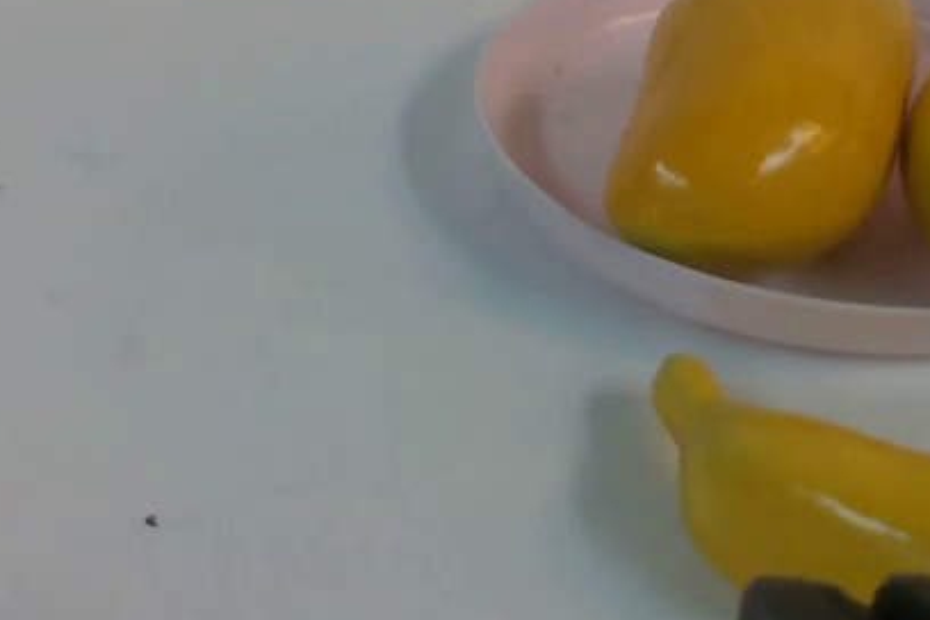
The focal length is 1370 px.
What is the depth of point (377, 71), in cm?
42.2
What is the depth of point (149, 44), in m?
0.441
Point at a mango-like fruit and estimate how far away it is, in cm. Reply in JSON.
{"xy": [762, 137], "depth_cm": 30.8}
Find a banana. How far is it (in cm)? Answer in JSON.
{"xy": [792, 495], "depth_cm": 24.6}
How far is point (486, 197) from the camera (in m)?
0.371
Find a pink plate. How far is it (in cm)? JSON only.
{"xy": [559, 74], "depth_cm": 40.8}
